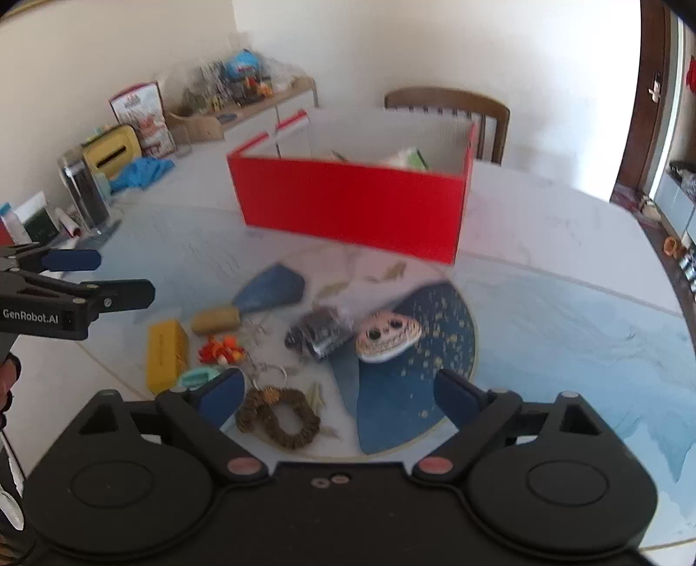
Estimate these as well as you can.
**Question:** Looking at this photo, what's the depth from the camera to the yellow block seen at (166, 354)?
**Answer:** The yellow block seen at (166, 354) sits about 252 mm away.

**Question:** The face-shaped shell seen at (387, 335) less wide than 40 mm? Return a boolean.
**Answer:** False

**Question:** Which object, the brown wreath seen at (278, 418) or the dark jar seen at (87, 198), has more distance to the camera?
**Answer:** The dark jar, by depth.

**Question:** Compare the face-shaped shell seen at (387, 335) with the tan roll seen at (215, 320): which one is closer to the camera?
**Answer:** The face-shaped shell.

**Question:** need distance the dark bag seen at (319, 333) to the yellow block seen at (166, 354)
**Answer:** Looks like 138 mm.

